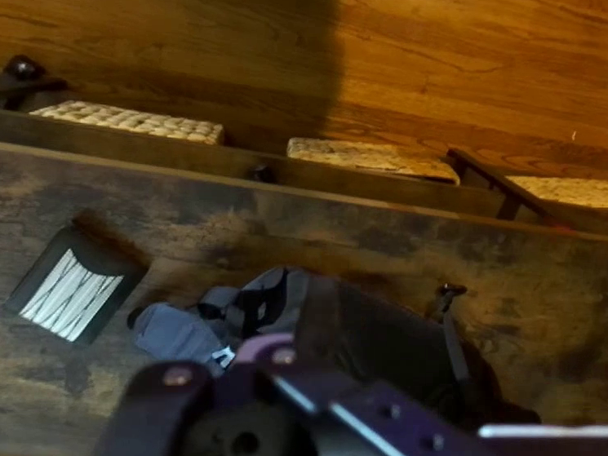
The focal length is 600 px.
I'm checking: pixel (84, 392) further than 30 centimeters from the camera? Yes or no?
Yes
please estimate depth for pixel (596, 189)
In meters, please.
Roughly 1.28 meters.
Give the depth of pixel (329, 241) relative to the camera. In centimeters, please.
66 centimeters, roughly.
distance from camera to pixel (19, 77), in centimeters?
131 centimeters or so.
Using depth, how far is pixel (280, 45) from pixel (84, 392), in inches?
~35 inches
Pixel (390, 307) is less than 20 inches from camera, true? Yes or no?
No
